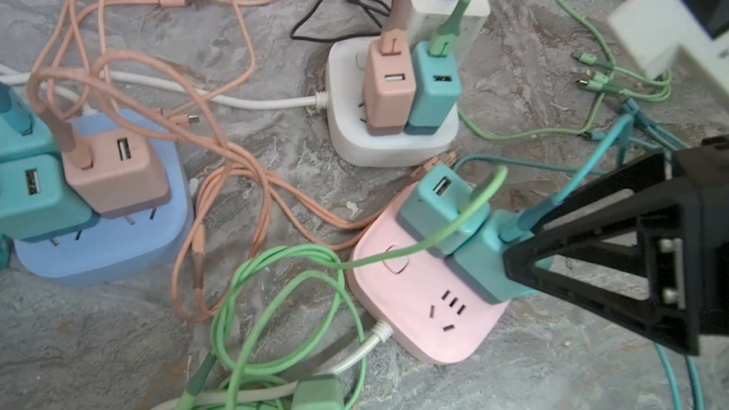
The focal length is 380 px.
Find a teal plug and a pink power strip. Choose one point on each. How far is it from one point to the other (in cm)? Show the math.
Teal plug: at (439, 88), depth ≈ 23.7 cm
Pink power strip: at (413, 294), depth ≈ 24.3 cm
Difference across the image ≈ 12.2 cm
Depth difference = 24.3 - 23.7 = 0.6 cm
Total distance = sqrt(difference across the image^2 + depth difference^2) = sqrt(12.2^2 + 0.6^2) = 12.2 cm
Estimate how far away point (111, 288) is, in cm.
24.5
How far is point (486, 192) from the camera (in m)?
0.18
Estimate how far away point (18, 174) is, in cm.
18.3
